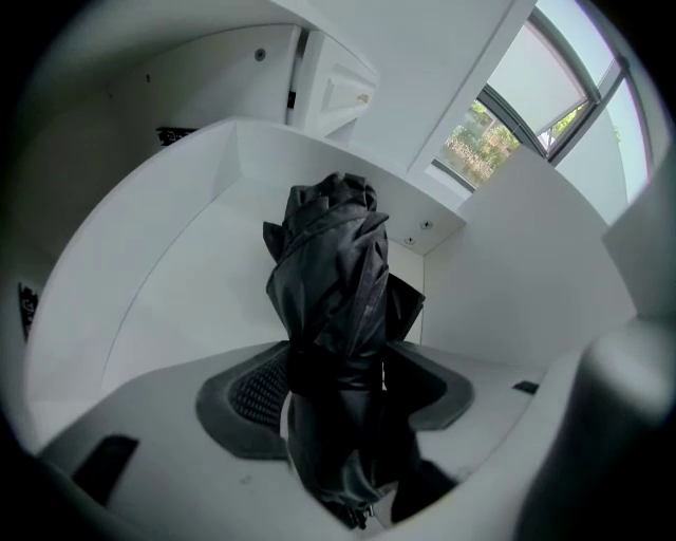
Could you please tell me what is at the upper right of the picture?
It is a window with dark frames, with some plants visible outside.
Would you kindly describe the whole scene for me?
A folded black umbrella is held upright between the dark pads of a gripper, seen through a fisheye lens. Around it are white panels and surfaces that look like furniture. Daylight and some plants can be seen through a window.
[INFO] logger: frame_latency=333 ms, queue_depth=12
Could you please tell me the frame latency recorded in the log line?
The recorded frame latency is 333 ms.
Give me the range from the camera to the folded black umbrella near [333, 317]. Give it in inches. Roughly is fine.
around 3 inches
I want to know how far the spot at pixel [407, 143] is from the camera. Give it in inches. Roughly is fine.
around 30 inches
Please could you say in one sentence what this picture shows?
The picture shows a wide, rounded view of a gripper with a folded black umbrella in front of white furniture-like panels and a window.
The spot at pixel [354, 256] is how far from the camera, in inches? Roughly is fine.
around 4 inches
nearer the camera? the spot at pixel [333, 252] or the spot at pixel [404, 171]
the spot at pixel [333, 252]
